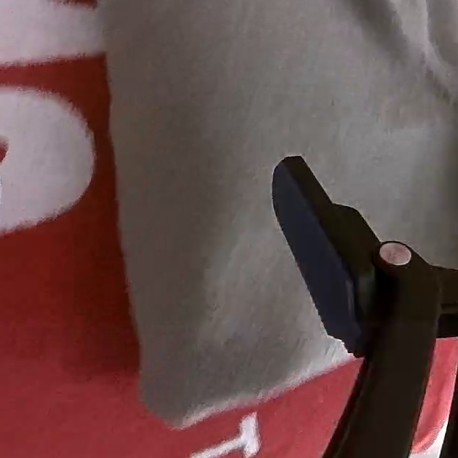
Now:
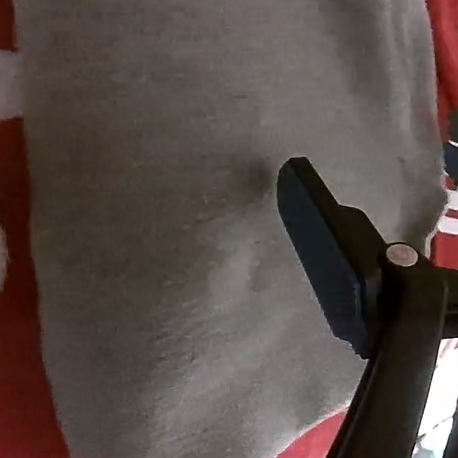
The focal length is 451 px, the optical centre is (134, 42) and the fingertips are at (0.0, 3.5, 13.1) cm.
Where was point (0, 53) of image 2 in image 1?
[88, 7]
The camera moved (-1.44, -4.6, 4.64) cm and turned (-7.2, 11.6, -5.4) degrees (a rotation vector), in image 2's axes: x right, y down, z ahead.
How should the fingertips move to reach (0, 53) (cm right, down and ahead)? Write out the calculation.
Match in image 1: (88, 7)
Lens distortion: small
With the camera's turn undone = (88, 7) rotated by (7.2, -11.6, 5.4) degrees = (-3, -63)
Disparity in y = -63 - 53 = -116 px
Pixels from centre = -63 - 42 = -105 px
Depth = (focal length * move down - pixels from centre * move ahead) / disparity = (451 * (-4.6) - (-105) * 4.64) / (-116) = (-2074.6 - (-487.2)) / (-116) = -1587.4 / (-116) = 13.7 cm
Right of the camera ~ -4.2 cm
Down from the camera ~ 0.4 cm
Offset = (right, down, depth) - fingertips = (-4.2, 0.4, 13.7) - (0.0, 3.5, 13.1) = (-4.2, -3.1, 0.6) cm
If I closed now, would that point be between the fingertips? no
